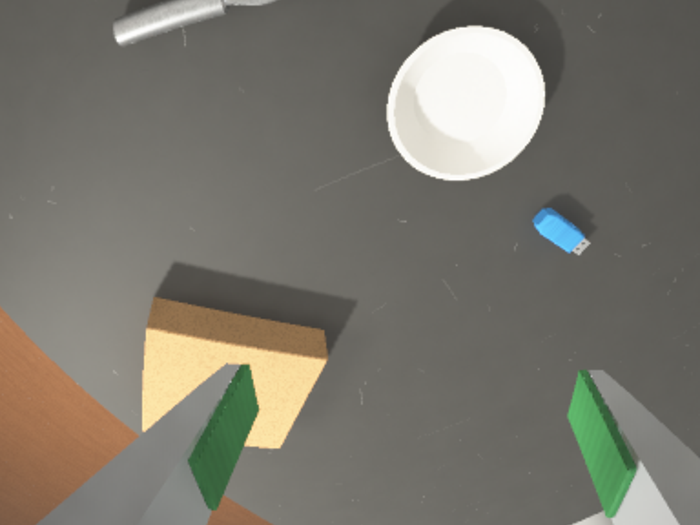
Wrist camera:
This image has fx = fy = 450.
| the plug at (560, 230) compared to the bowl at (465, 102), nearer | bowl |
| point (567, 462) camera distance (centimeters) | 56 |
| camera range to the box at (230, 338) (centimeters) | 25 |
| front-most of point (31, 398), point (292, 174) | point (292, 174) |
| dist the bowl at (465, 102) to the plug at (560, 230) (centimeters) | 11 |
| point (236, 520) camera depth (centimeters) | 209 |
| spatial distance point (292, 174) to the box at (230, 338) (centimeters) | 10 |
